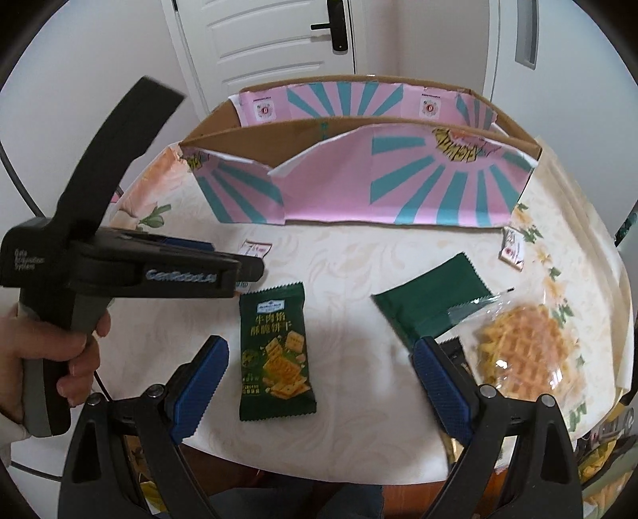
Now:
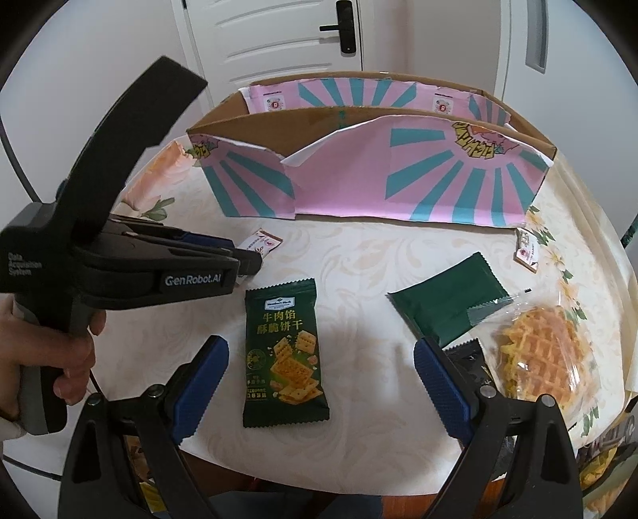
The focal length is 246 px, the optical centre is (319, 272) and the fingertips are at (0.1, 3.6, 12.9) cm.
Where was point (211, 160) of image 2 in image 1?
[204, 171]
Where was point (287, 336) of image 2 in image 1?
[277, 337]
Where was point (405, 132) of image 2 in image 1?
[386, 140]
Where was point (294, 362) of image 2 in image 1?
[284, 360]
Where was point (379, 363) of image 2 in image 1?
[363, 361]
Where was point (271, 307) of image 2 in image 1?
[263, 310]
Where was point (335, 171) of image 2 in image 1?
[321, 179]
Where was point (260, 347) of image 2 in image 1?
[253, 347]
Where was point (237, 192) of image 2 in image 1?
[229, 200]
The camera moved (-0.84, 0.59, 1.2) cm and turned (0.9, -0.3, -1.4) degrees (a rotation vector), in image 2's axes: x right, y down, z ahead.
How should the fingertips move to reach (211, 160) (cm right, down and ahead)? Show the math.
In image 1: (204, 171)
Lens distortion: too large to triangulate
Depth by eye ~ 18.0 cm
Right of the camera ~ -9.2 cm
Down from the camera ~ -9.6 cm
Offset = (right, down, depth) - fingertips = (-9.2, -9.6, 18.0) - (0.1, 3.6, 12.9) = (-9.3, -13.2, 5.1) cm
Between the fingers? no
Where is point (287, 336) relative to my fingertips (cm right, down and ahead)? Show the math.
In image 1: (277, 337)
Lens distortion: small
Without the rotation = (277, 337) rotated by (-0.9, 0.3, 1.4) degrees = (277, 340)
Disparity in x = 277 - 287 = -10 px
Pixels from centre = 277 - 319 = -42 px
Depth = (focal length * move right - pixels from centre * move ahead) / disparity = (246 * (-0.84) - (-42) * 1.2) / (-10) = (-206.64 - (-50.4)) / (-10) = -156.24 / (-10) = 15.6 cm
Right of the camera = (x - centre x) * depth / focal length = (287 - 319) * 15.6 / 246 = -2.0 cm
Down from the camera = (y - centre y) * depth / focal length = (336 - 272) * 15.6 / 246 = 4.1 cm
Offset = (right, down, depth) - fingertips = (-2.0, 4.1, 15.6) - (0.1, 3.6, 12.9) = (-2.1, 0.5, 2.7) cm
Between the fingers? no
